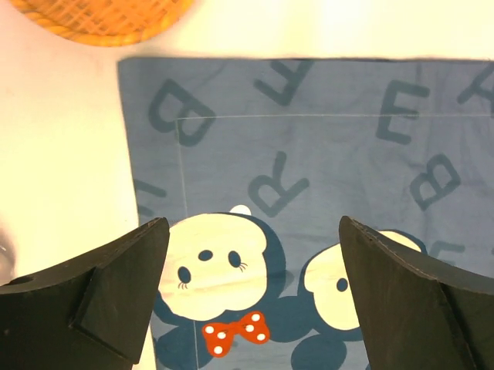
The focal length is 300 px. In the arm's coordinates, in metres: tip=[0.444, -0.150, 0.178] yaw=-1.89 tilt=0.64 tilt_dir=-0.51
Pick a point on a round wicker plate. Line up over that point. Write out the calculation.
Round wicker plate: pixel (89, 22)
Going straight down, the gripper lands at: (233, 166)
Gap right in the picture ≈ -0.114 m
Gap up in the picture ≈ 0.126 m
Picture right, in the arm's axes = (cos(yaw), sin(yaw)) = (cos(-1.89), sin(-1.89)) = (-0.314, -0.949)
Picture up, in the arm's axes = (-sin(yaw), cos(yaw)) = (0.949, -0.314)
Move = gap right × picture right + gap up × picture up = -0.114 × (-0.314, -0.949) + 0.126 × (0.949, -0.314) = (0.155, 0.069) m
Target = tip + move = (0.444, -0.150) + (0.155, 0.069) = (0.599, -0.081) m
Distance to move = √(0.155² + 0.069²) = 0.170 m
Already lined up (within 0.02 m)? 0.170 ≥ 0.02, so no
